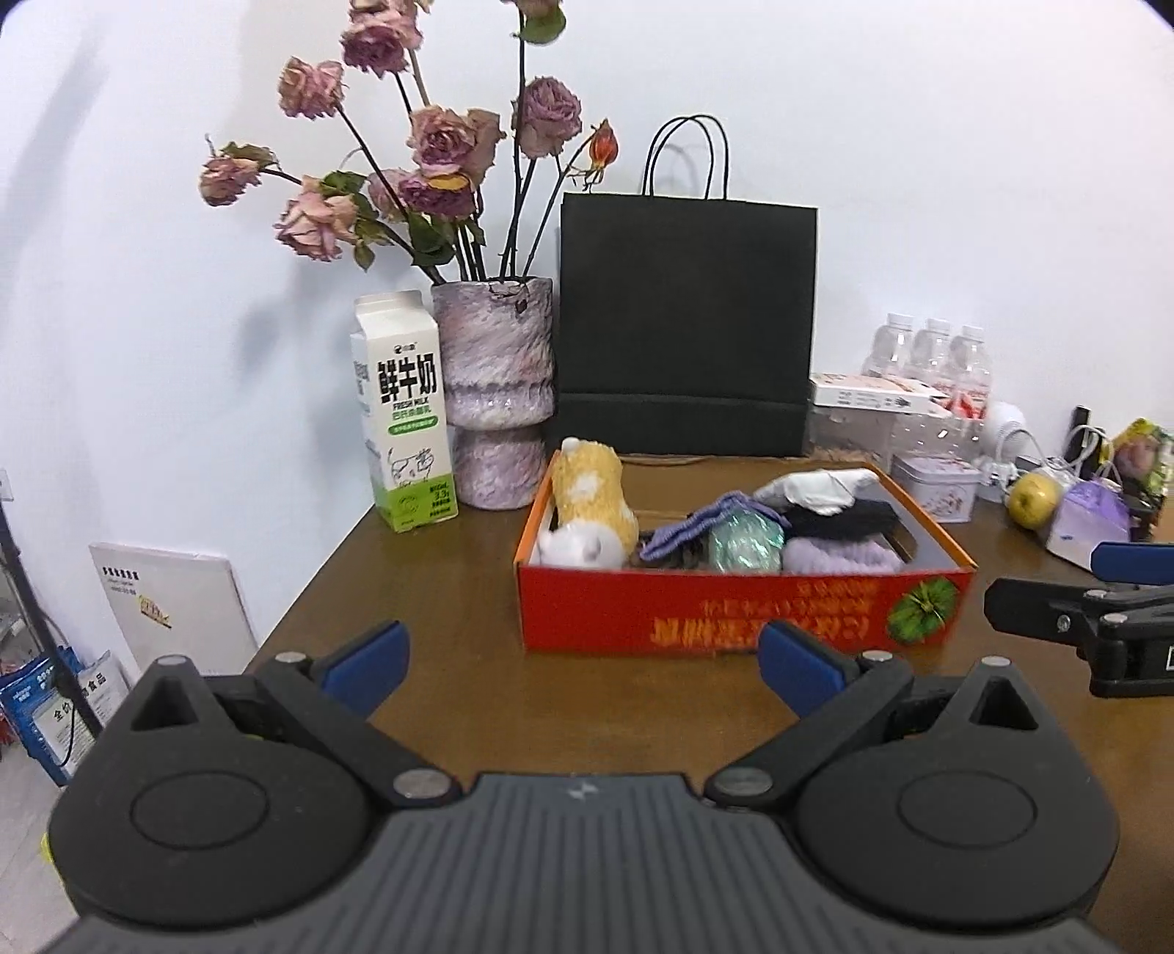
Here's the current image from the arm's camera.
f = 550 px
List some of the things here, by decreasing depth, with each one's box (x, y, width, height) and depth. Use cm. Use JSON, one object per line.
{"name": "clear plastic bottle", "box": [901, 318, 52, 76], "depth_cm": 59.0}
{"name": "clear plastic bottle", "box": [862, 313, 51, 63], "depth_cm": 58.3}
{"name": "clear plastic bottle", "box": [947, 325, 45, 94], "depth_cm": 57.4}
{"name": "black paper bag", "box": [550, 149, 267, 307], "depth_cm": 50.7}
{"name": "stone flower vase", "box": [432, 278, 122, 232], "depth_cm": 50.1}
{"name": "yellow apple", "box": [1006, 472, 56, 59], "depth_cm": 48.9}
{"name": "milk carton", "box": [351, 291, 106, 241], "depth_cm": 47.4}
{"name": "dried pink rose", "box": [368, 169, 44, 53], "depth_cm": 46.6}
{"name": "purple cloth", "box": [640, 491, 150, 71], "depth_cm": 41.0}
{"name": "yellow plush toy", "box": [538, 437, 100, 132], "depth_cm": 39.2}
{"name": "dried pink rose", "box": [396, 174, 79, 45], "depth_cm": 38.1}
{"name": "dried pink rose", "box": [199, 156, 61, 50], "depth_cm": 37.3}
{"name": "dried pink rose", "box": [274, 176, 83, 85], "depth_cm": 36.3}
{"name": "dried pink rose", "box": [513, 77, 69, 82], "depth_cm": 36.3}
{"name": "dried pink rose", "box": [406, 105, 70, 72], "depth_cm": 35.2}
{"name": "red cardboard box", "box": [514, 458, 462, 197], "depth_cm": 34.4}
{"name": "dried pink rose", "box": [278, 57, 65, 62], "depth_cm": 34.3}

